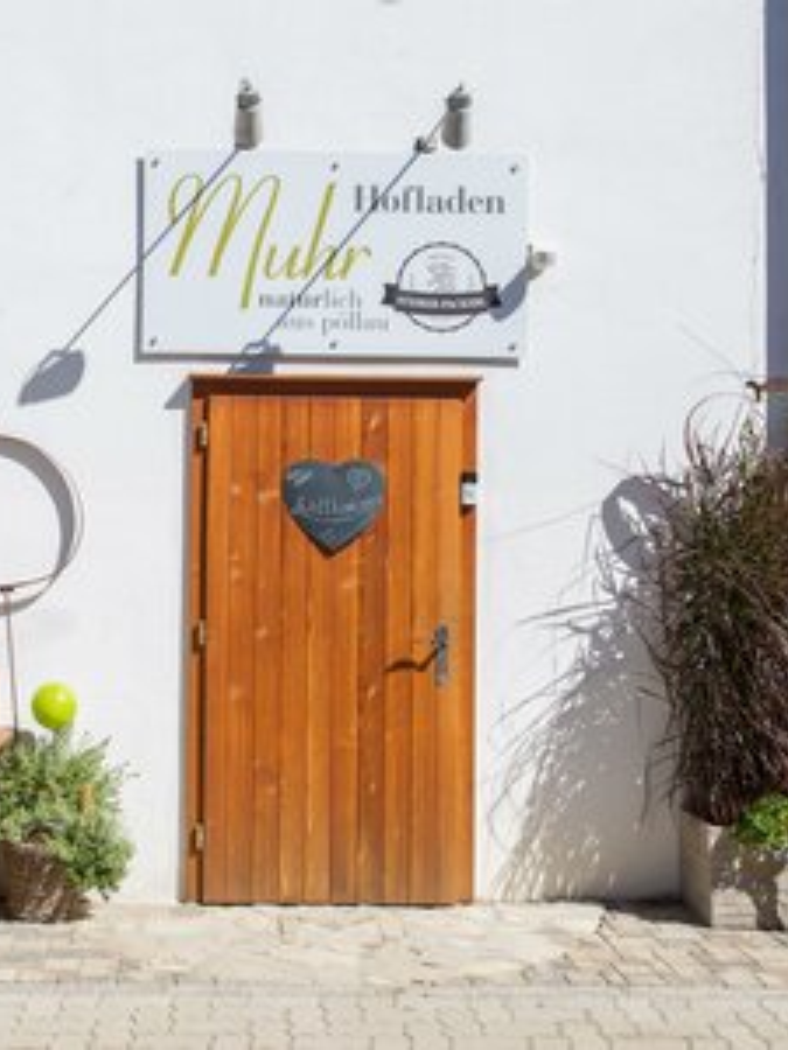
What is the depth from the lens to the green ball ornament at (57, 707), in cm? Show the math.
Opposite edges: (54, 681), (54, 732)
True size parallel to the image plane: about 20.3 cm
Size in the image = 732 - 681 = 51 px
Focal length: about 1490 px
Depth = focal length * true size / size in the image = 1490 * 20.3 / 51 = 593.1 cm
